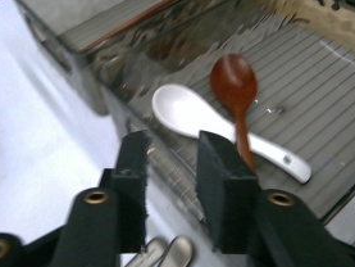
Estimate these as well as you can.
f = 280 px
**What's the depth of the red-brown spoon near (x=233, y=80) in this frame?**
25.8 centimetres.

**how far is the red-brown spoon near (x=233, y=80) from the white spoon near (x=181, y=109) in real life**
5.8 centimetres.

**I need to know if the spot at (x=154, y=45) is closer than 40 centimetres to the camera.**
Yes.

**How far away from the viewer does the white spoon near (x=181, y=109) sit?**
24.0 centimetres.

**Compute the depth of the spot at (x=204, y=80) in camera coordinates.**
28.2 centimetres.

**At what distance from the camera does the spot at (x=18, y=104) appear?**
27.2 centimetres.

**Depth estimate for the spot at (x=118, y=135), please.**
23.3 centimetres.

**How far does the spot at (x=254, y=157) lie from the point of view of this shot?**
23.2 centimetres.

